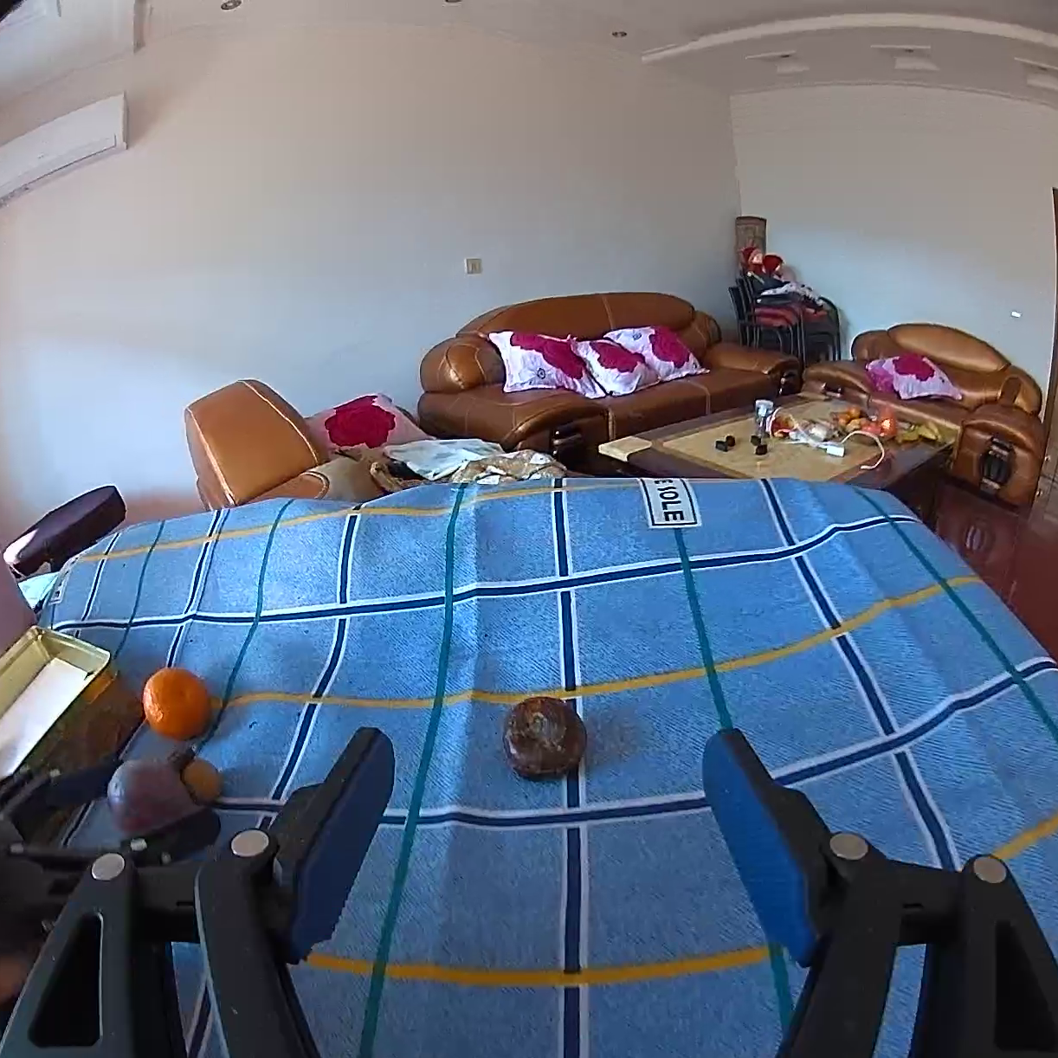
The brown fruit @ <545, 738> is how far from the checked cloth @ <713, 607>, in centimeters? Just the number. 13.8
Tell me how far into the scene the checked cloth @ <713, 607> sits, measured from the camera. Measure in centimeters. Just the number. 31.3
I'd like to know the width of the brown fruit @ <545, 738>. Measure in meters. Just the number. 0.039
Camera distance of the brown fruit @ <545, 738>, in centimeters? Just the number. 24.5
